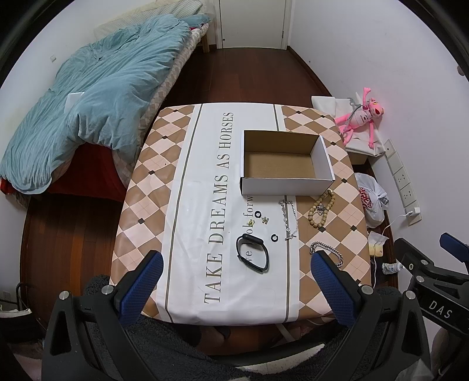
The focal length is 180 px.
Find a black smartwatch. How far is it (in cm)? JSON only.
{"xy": [246, 237], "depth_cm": 31.1}
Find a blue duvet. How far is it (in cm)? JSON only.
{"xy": [119, 72], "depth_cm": 41.0}
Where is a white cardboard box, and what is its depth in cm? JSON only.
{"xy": [280, 163], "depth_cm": 40.3}
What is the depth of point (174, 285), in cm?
29.8
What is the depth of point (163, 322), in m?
0.276
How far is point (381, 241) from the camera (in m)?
0.626
